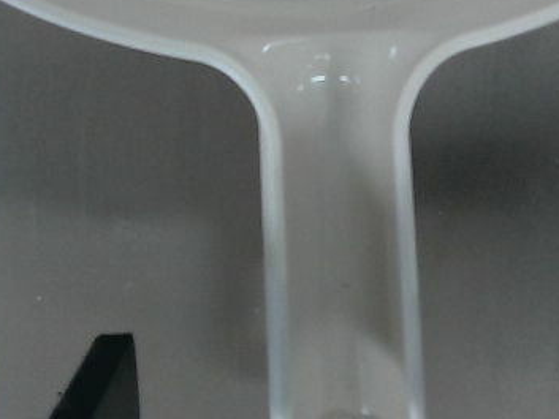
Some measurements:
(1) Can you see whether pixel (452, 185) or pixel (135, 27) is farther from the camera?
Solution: Pixel (452, 185).
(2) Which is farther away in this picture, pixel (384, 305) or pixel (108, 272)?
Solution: Pixel (108, 272).
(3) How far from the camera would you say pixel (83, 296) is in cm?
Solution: 23 centimetres.
